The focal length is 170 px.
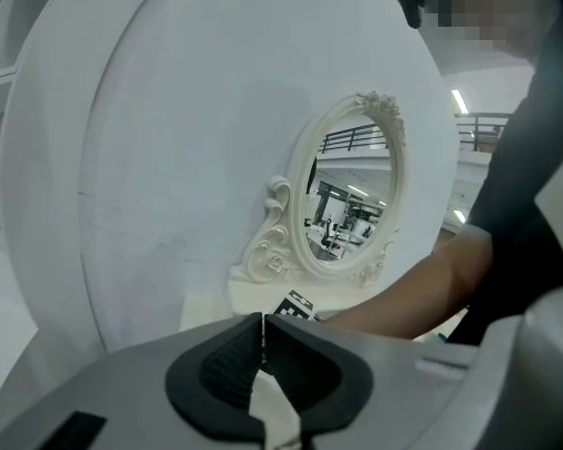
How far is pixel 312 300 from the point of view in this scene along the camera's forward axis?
556 mm

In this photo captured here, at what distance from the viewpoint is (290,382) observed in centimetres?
7.0

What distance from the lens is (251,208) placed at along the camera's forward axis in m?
0.480

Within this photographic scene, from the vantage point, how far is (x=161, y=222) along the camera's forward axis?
1.285 ft

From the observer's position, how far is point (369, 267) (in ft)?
2.371

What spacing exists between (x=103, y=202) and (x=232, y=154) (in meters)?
0.390

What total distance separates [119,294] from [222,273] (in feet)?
1.215

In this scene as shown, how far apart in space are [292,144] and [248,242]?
32.2 centimetres

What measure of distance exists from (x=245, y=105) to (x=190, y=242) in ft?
1.362

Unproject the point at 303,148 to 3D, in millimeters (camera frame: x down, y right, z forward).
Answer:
(-210, 64, 446)

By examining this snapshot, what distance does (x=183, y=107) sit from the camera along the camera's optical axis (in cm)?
33.7

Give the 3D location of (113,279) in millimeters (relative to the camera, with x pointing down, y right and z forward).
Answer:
(171, -527, 362)

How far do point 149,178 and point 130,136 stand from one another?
0.415 ft

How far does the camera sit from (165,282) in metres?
0.434

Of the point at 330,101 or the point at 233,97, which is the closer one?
the point at 233,97

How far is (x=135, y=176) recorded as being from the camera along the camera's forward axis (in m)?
0.335

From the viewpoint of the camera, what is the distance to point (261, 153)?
0.446 metres

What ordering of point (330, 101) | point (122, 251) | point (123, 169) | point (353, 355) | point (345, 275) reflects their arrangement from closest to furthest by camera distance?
1. point (353, 355)
2. point (123, 169)
3. point (122, 251)
4. point (330, 101)
5. point (345, 275)

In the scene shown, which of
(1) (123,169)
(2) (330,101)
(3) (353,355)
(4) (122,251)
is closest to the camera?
(3) (353,355)

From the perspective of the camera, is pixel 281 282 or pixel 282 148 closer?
pixel 282 148

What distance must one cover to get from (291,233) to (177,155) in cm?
38.3

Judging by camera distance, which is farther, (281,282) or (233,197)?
(281,282)

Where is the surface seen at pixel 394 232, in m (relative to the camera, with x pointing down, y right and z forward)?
(0.029, 0.512, 0.706)
